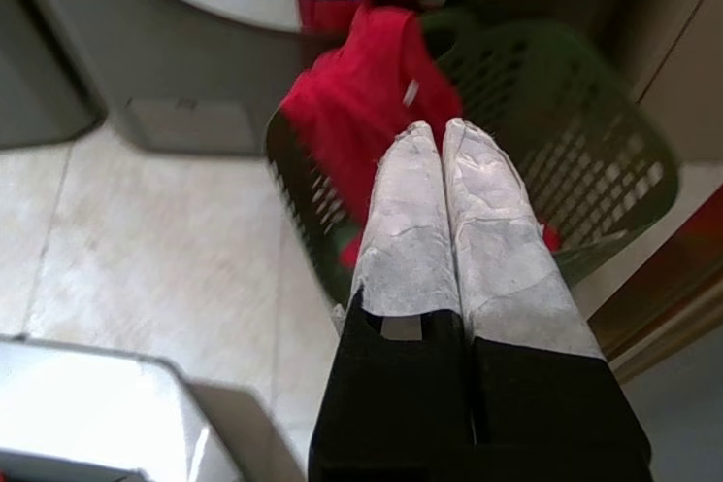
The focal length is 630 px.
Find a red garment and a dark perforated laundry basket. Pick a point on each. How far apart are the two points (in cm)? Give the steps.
Red garment: pixel (374, 86), depth ≈ 66.3 cm
Dark perforated laundry basket: pixel (546, 101), depth ≈ 80.3 cm
Difference in the image plane ≈ 21.7 cm
Depth difference = 80.3 - 66.3 = 14.0 cm
Straight-line distance = sqrt(difference in the image plane^2 + depth difference^2) = sqrt(21.7^2 + 14.0^2) = 25.8 cm
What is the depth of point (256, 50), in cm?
75.3
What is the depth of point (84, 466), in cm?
53.1
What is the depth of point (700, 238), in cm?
48.4
